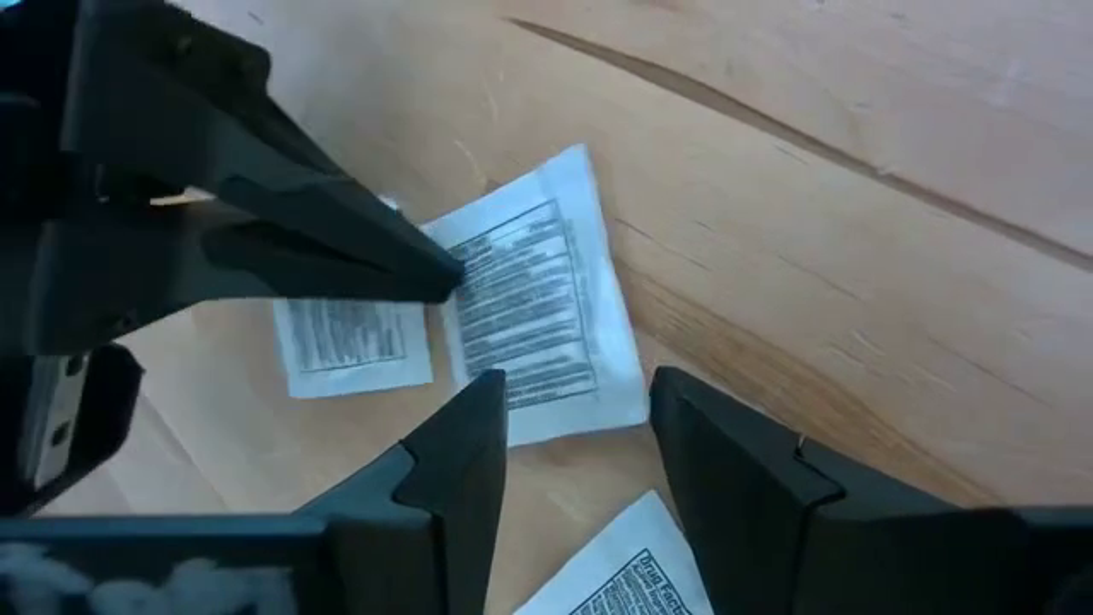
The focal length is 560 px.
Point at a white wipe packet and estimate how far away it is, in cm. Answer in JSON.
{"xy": [537, 323], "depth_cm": 10.7}
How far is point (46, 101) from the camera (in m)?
0.09
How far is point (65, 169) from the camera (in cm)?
9.5
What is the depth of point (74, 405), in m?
0.14
